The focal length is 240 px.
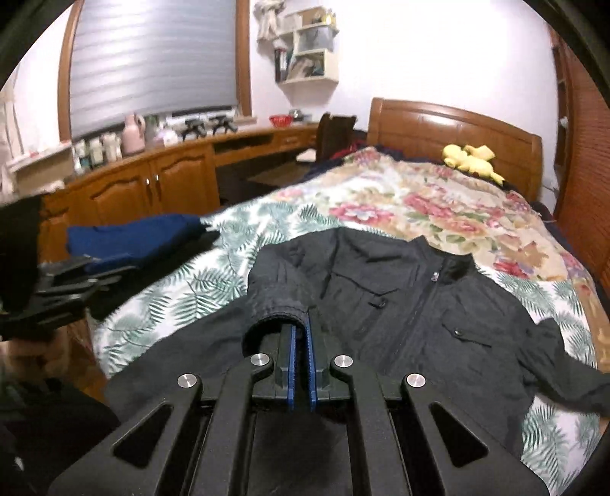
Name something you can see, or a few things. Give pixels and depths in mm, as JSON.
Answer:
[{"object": "black zip jacket", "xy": [419, 305], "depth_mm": 376}, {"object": "bed", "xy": [419, 198], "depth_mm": 929}]

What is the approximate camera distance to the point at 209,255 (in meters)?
0.519

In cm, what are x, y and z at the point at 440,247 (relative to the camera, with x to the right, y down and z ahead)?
(39.8, -1.8, 57.2)

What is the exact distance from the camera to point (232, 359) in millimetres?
277

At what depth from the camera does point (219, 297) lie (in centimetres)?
41.1

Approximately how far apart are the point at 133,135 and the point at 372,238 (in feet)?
4.297

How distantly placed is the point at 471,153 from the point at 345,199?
1.157m

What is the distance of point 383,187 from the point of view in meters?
1.028

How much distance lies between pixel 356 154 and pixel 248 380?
5.194ft

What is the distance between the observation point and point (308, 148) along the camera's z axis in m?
1.843

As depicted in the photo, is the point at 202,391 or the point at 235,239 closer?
the point at 202,391

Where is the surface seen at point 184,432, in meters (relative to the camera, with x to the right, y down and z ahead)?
(-0.031, 0.050, 0.045)

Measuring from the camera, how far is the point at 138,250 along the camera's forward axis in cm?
39.8

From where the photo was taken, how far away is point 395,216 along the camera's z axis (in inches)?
28.84

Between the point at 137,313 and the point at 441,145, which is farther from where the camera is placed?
the point at 441,145

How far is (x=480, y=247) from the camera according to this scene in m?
0.563

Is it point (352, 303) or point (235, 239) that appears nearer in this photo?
point (352, 303)

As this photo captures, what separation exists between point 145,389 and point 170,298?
20.5 cm
